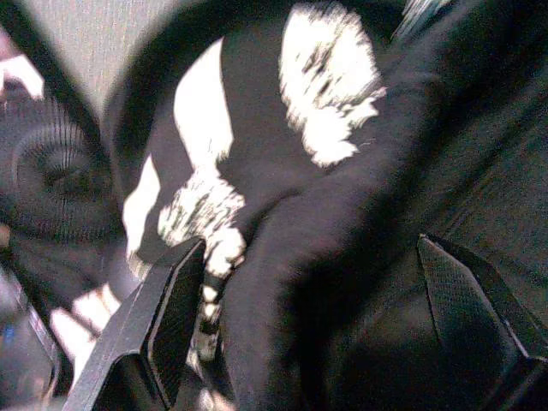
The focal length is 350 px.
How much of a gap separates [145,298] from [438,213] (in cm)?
9.0

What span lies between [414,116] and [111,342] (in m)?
0.088

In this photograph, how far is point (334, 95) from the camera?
0.373 ft

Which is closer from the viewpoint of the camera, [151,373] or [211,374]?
[151,373]

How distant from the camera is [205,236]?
113 mm

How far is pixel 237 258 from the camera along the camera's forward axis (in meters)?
0.097

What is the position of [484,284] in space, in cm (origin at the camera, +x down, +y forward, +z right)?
(1.9, 7.9, 4.8)

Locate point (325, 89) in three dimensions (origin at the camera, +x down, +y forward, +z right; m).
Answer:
(-0.038, 0.116, 0.017)

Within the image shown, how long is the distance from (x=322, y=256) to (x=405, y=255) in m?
0.038

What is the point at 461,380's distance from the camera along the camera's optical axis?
0.268 feet

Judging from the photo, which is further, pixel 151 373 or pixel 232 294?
pixel 232 294

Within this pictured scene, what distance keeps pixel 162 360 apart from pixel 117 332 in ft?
0.036

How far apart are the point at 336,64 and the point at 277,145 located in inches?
1.32

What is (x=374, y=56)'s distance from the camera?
109 mm

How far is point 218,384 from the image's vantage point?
0.351 feet

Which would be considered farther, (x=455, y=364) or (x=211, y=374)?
(x=211, y=374)

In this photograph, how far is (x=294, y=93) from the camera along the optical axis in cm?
12.2

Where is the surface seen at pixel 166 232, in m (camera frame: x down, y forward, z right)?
(0.012, 0.135, -0.042)

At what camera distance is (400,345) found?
103mm

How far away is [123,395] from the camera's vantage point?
67mm

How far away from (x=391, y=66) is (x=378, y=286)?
66mm
